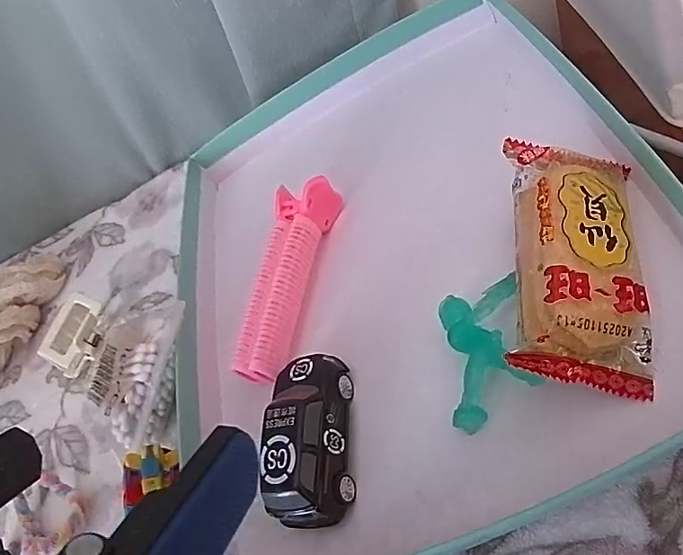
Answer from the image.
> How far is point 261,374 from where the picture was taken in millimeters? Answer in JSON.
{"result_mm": 246}
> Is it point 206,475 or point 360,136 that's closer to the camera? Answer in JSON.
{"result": "point 206,475"}
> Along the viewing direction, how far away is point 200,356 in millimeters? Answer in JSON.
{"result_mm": 280}
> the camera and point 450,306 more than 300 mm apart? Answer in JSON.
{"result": false}
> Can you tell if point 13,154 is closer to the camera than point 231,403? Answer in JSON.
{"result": false}
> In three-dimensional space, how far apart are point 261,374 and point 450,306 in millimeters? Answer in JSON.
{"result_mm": 93}
